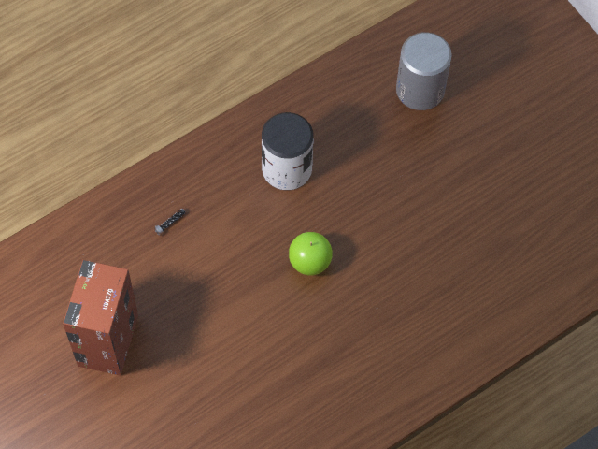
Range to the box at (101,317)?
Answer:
2.01 metres
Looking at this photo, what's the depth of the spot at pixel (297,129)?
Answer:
2.19 metres
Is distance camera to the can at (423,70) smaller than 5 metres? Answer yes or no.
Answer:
yes
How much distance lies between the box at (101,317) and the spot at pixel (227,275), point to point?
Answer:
0.26 metres
